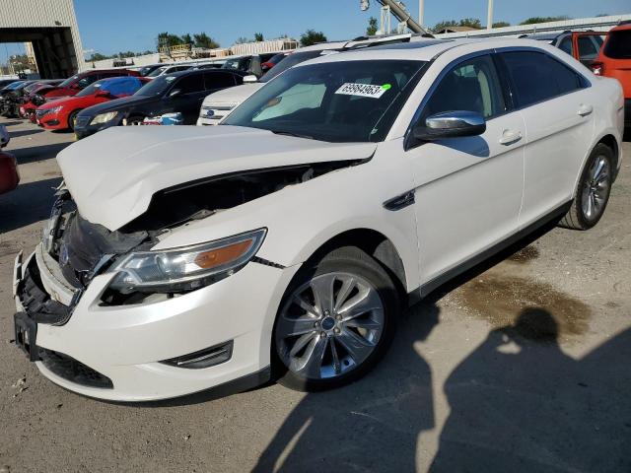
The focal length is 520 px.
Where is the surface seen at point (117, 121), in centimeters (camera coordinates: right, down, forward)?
(-409, -238, 1082)

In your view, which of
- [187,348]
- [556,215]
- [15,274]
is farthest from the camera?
[556,215]

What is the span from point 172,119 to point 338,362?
5295 mm

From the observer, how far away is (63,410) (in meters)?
2.83

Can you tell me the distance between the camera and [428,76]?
3.18 metres

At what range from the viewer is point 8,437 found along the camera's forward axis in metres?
2.65

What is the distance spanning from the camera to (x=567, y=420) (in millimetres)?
2520

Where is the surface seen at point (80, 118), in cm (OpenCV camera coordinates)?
(-508, -255, 1129)

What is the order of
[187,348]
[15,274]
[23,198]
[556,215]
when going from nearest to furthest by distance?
[187,348], [15,274], [556,215], [23,198]

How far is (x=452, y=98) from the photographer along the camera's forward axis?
3307mm

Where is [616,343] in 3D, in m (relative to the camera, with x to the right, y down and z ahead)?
(1.80, 0.64, 3.13)

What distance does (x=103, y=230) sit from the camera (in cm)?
275

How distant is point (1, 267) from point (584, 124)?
5403 mm

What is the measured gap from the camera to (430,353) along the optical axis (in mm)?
3125

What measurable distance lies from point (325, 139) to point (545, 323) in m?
1.85

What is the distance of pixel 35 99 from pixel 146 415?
1912 cm

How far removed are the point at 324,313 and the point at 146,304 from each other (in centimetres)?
90

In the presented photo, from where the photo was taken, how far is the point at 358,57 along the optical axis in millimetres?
3713

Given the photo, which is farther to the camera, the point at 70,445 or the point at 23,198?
the point at 23,198

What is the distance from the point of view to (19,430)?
2699mm

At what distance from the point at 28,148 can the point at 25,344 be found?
12738 millimetres

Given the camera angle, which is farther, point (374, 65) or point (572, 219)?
point (572, 219)

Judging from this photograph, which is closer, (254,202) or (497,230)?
(254,202)
